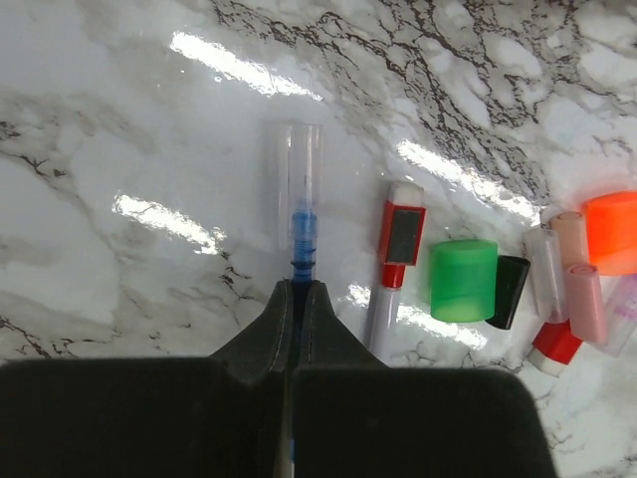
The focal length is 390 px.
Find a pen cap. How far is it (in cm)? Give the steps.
Location: (540, 241)
Edge pixels: (539, 228), (554, 323)
Apparent size = sqrt((554 - 539)**2 + (323 - 228)**2) = 96 px
Real size ~ 4.1 cm
Distance from the camera = focal length * real size / apparent size = 390 * 4.1 / 96 = 16.7 cm
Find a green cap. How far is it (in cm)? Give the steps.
Location: (463, 266)
Edge pixels: (463, 240), (463, 322)
Apparent size = 322 - 240 = 82 px
Real size ~ 3.3 cm
Distance from the camera = focal length * real size / apparent size = 390 * 3.3 / 82 = 15.7 cm
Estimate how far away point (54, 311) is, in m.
0.15
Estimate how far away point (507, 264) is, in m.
0.16
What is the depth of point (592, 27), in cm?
14.4
